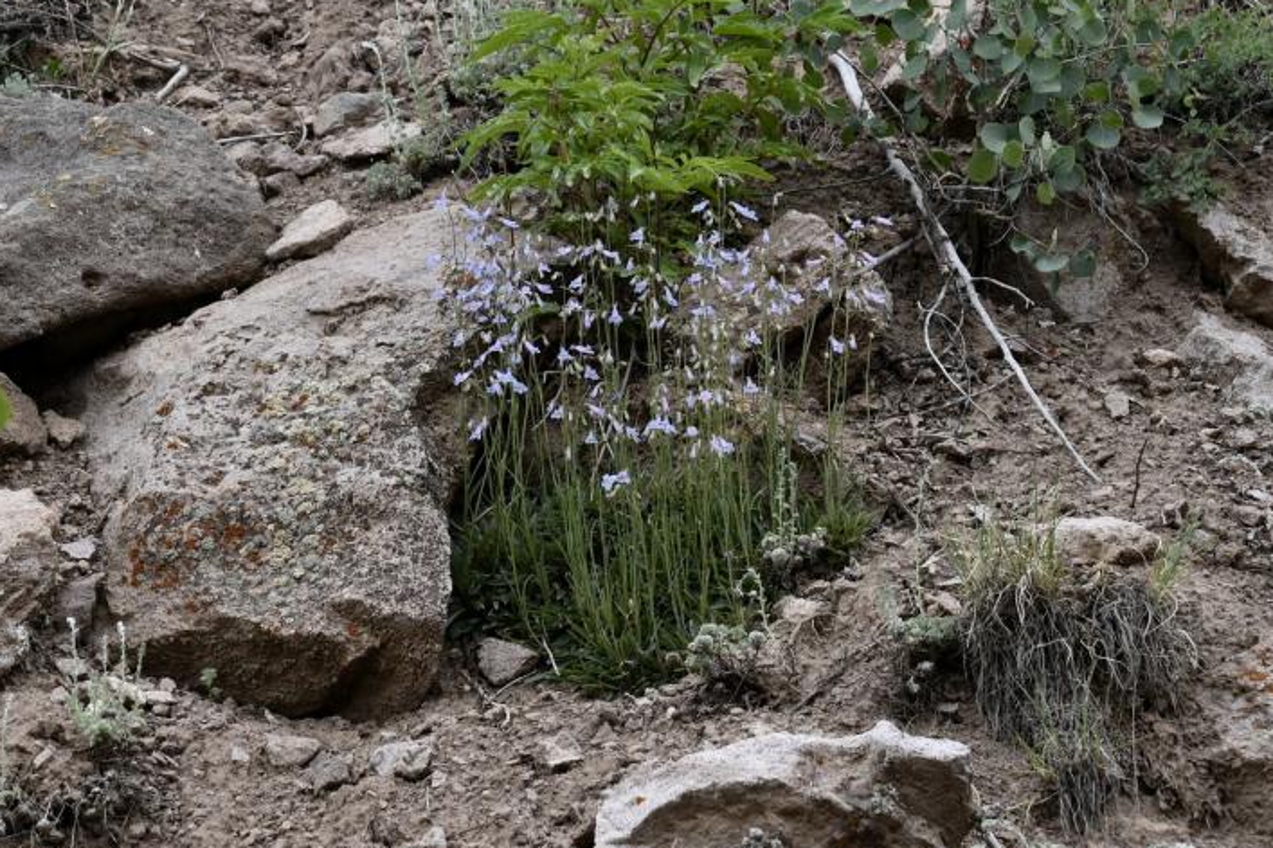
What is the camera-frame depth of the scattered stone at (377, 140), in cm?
547.3
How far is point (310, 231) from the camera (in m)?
5.133
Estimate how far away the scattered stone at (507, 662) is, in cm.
428.9
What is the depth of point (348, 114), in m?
5.668
